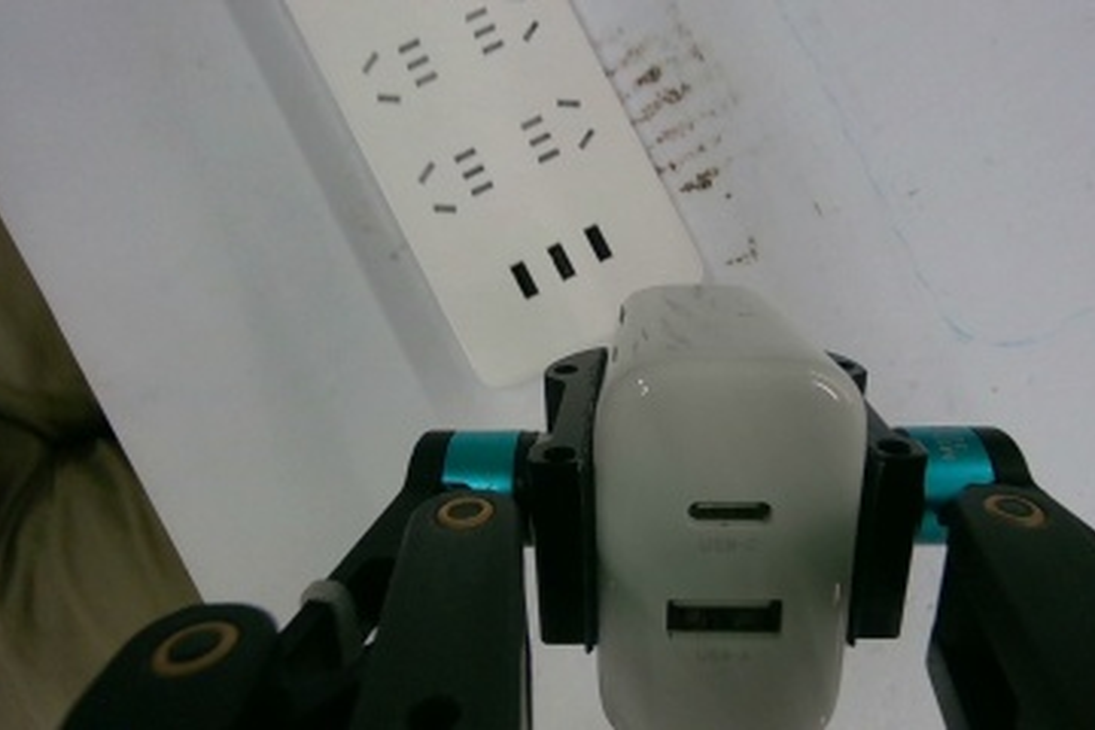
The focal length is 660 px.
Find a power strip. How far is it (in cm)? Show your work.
Position in the image: (494, 132)
Edges: (386, 202), (610, 85)
Size in the image = √((610 - 386)² + (202 - 85)²) = 253 px
True size ≈ 8.6 cm
Depth = focal length · true size / size in the image = 660 · 8.6 / 253 = 22.4 cm
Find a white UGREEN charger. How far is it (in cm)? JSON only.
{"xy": [731, 430], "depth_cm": 7.2}
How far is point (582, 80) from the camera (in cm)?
22.5
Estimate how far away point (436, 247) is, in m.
0.221
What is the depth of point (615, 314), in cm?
22.4
